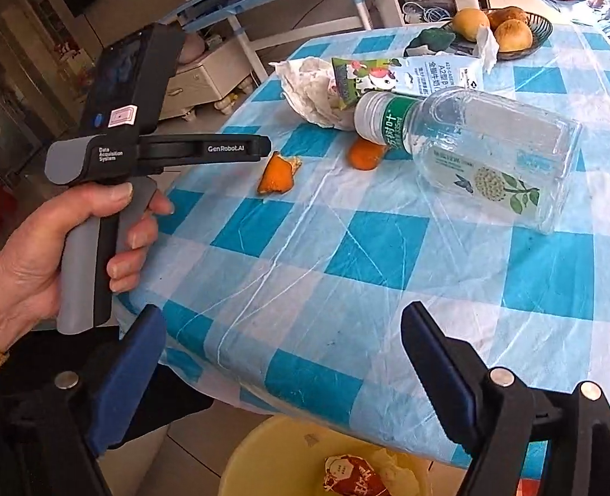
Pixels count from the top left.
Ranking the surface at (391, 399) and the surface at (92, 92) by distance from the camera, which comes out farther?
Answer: surface at (92, 92)
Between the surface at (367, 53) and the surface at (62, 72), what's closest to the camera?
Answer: surface at (367, 53)
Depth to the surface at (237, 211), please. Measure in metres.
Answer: 0.299
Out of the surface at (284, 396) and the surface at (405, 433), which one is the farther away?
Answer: surface at (284, 396)
